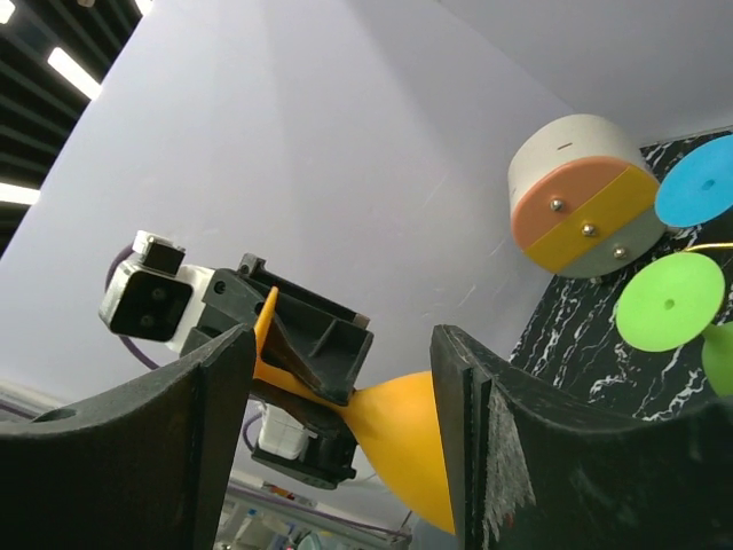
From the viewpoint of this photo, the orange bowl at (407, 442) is 199mm away.
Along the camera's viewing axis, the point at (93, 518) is 60mm out.
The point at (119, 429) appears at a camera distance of 64mm.
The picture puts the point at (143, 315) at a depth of 268mm.
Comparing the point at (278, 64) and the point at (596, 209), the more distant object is the point at (278, 64).
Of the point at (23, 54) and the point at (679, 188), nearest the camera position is the point at (679, 188).
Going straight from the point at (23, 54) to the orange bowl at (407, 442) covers 2602mm.
